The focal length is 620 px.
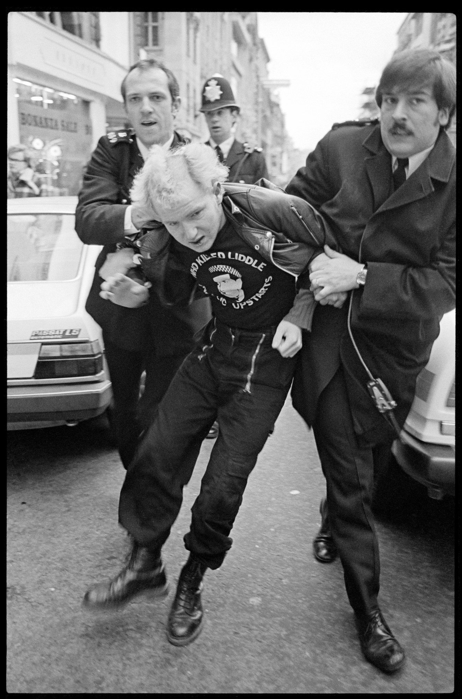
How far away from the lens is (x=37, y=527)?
307 cm

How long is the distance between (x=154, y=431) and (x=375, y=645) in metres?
1.07

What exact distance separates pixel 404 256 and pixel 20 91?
12.1m

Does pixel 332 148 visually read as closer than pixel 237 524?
Yes

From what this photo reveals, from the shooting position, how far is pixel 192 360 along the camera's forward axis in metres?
2.39

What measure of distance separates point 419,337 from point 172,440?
94 centimetres

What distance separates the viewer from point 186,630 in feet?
7.37

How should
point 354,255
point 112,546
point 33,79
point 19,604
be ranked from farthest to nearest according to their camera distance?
1. point 33,79
2. point 112,546
3. point 19,604
4. point 354,255

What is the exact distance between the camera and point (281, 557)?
2.83 m

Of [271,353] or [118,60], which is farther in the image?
[118,60]

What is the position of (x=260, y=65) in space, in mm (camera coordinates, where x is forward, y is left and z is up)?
(65000, -3061, 29745)

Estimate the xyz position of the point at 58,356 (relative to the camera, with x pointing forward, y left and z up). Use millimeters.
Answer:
(3316, 923, -36)

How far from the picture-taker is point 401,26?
2.21m

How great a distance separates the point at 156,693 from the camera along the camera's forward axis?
201cm

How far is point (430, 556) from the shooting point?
2840mm

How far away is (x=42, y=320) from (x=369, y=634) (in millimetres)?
2208

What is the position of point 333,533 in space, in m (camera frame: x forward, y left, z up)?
(2.24, -0.37, -0.67)

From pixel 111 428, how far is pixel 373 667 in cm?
250

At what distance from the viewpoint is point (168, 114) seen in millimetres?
2611

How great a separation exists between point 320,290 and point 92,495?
2017mm

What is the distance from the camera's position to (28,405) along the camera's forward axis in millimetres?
3303

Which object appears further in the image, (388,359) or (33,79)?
(33,79)

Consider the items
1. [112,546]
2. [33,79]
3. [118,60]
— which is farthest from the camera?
[118,60]
